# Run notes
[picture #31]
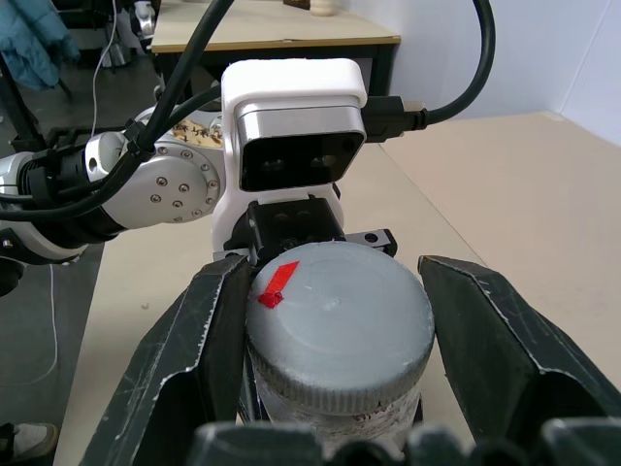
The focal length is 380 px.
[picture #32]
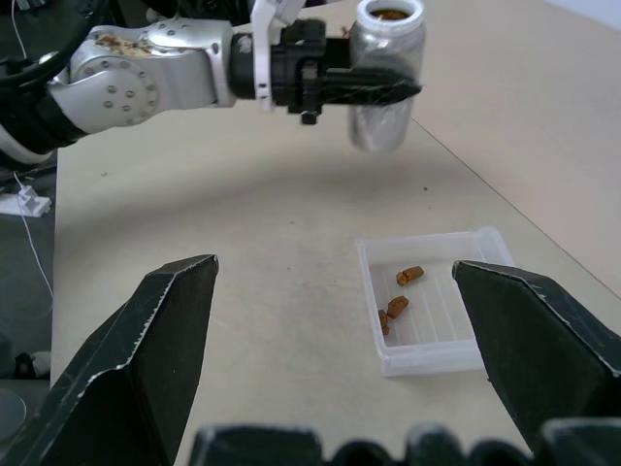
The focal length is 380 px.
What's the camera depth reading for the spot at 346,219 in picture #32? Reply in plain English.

Roughly 36.0 cm from the viewpoint.

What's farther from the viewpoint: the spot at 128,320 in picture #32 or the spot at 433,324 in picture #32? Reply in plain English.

It would be the spot at 433,324 in picture #32.

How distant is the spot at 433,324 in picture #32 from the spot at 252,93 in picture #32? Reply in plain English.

21.6 cm

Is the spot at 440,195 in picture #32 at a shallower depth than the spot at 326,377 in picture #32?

nope

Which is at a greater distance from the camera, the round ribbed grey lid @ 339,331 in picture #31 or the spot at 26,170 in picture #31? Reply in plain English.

The spot at 26,170 in picture #31, by depth.

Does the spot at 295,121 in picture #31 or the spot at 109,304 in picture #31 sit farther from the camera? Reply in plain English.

Probably the spot at 109,304 in picture #31.

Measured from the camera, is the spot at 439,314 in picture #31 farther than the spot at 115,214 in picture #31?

nope

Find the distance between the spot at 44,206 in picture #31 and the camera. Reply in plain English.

Somewhere near 21.3 cm.

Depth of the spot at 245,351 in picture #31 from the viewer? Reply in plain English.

Roughly 9.4 cm.

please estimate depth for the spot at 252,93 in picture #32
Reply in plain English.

About 28.3 cm from the camera.

